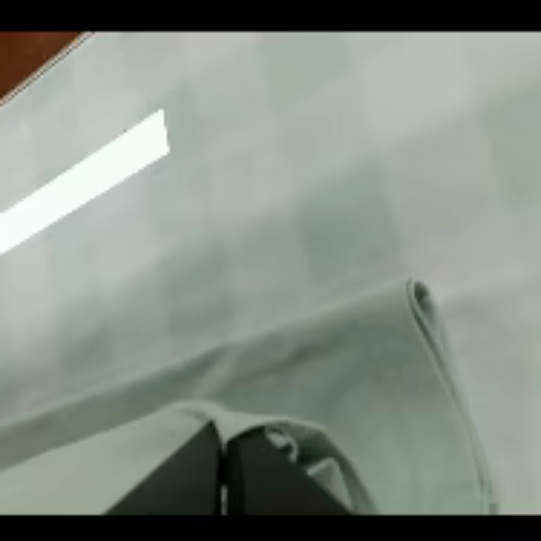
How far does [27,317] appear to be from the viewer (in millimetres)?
354

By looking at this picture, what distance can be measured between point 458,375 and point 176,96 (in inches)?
7.14

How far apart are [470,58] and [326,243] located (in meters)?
0.081

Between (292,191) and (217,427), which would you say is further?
(292,191)

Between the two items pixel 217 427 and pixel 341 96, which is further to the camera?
pixel 341 96

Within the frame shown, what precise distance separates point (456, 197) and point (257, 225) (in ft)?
0.269

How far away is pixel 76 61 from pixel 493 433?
0.911ft

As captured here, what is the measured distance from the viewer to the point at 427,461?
0.749 ft

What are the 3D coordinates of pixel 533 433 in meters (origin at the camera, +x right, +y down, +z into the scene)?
(0.083, 0.052, 0.214)

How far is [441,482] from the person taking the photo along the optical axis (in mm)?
225

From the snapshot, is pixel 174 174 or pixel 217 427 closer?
pixel 217 427

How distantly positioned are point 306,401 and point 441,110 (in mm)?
117

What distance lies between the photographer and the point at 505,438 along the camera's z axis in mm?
218

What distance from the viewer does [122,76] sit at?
33.5 cm

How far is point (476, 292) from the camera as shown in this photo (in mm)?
230

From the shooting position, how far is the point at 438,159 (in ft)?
0.798

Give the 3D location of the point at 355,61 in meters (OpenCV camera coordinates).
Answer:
(0.033, -0.081, 0.266)

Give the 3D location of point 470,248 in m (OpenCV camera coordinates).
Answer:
(0.068, -0.007, 0.233)

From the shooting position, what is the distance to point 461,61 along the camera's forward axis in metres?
0.243

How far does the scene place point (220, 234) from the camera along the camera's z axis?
290 millimetres

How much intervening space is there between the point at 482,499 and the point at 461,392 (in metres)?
0.035
